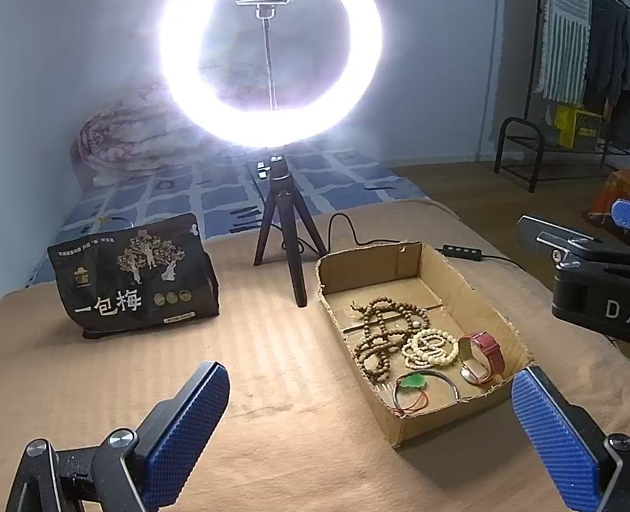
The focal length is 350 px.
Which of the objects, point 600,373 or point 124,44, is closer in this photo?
point 600,373

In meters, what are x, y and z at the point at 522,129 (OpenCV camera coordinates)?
(1.304, -0.845, 1.840)

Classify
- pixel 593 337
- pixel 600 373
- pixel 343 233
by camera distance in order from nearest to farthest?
pixel 600 373, pixel 593 337, pixel 343 233

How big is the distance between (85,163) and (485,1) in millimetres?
2188

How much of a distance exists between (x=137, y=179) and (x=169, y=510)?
1.047m

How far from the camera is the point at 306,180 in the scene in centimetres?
92.5

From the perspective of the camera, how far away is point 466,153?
2.027 m

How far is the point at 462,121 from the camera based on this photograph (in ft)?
6.229

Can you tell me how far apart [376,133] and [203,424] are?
1.910 meters

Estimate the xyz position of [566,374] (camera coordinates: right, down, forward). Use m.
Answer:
(0.306, 0.147, 0.327)

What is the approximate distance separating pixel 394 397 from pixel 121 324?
1.233 ft

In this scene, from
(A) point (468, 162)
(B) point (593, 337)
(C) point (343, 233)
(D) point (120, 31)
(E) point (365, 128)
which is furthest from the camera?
(A) point (468, 162)

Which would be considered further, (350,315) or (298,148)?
(298,148)

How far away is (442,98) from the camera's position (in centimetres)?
179.2

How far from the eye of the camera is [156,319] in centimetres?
44.3

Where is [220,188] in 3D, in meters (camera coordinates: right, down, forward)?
(-0.261, -0.182, 0.912)

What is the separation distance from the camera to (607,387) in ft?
0.968

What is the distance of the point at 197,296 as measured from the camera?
1.462 feet

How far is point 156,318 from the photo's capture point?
442 mm

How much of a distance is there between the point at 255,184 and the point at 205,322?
54.9 centimetres

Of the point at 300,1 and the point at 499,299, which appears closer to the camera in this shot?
the point at 300,1

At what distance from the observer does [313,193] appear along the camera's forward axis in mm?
839

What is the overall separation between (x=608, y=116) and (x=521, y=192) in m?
1.059
